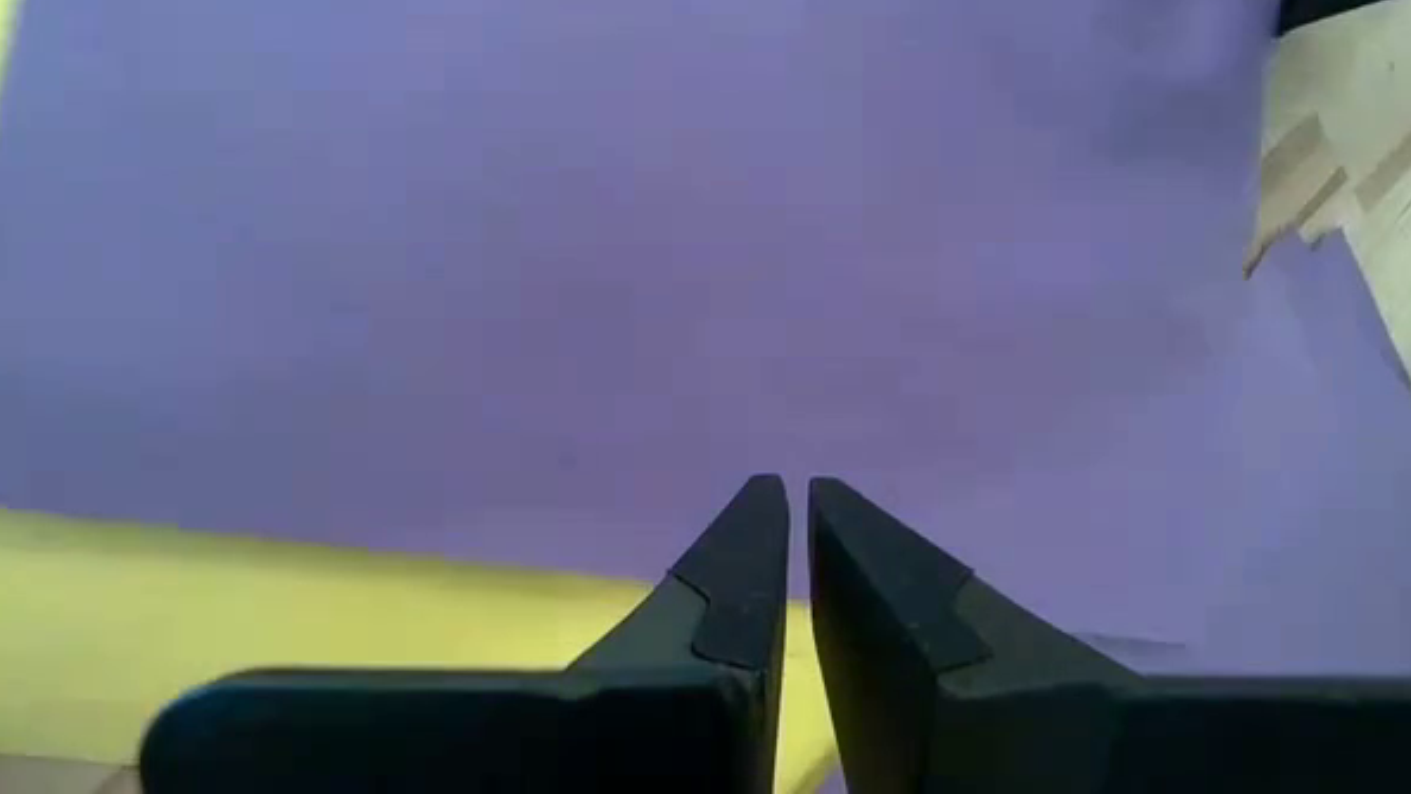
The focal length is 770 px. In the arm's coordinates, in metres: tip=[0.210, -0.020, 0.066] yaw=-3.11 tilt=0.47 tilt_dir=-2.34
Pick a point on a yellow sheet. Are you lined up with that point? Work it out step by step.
Yellow sheet: pixel (105, 612)
Where the gripper would land: (649, 444)
Gap right in the picture ≈ -0.110 m
Gap up in the picture ≈ -0.030 m
Picture right, in the arm's axes = (cos(yaw), sin(yaw)) = (cos(-3.11), sin(-3.11)) = (-1.000, -0.032)
Picture up, in the arm's axes = (-sin(yaw), cos(yaw)) = (0.032, -1.000)
Move = gap right · picture right + gap up · picture up = -0.110 · (-1.000, -0.032) + (-0.030) · (0.032, -1.000) = (0.109, 0.034) m
Target = tip + move = (0.210, -0.020) + (0.109, 0.034) = (0.319, 0.014) m
Distance to move = √(0.109² + 0.034²) = 0.114 m
Lined up (within 0.02 m)? 0.114 ≥ 0.02, so no
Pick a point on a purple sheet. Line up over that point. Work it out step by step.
Purple sheet: pixel (497, 236)
Where the gripper would land: (649, 444)
Gap right in the picture ≈ -0.035 m
Gap up in the picture ≈ 0.047 m
Picture right, in the arm's axes = (cos(yaw), sin(yaw)) = (cos(-3.11), sin(-3.11)) = (-1.000, -0.032)
Picture up, in the arm's axes = (-sin(yaw), cos(yaw)) = (0.032, -1.000)
Move = gap right · picture right + gap up · picture up = -0.035 · (-1.000, -0.032) + 0.047 · (0.032, -1.000) = (0.037, -0.046) m
Target = tip + move = (0.210, -0.020) + (0.037, -0.046) = (0.247, -0.066) m
Distance to move = √(0.037² + (-0.046)²) = 0.059 m
Lined up before the move (within 0.02 m)? 0.059 ≥ 0.02, so no
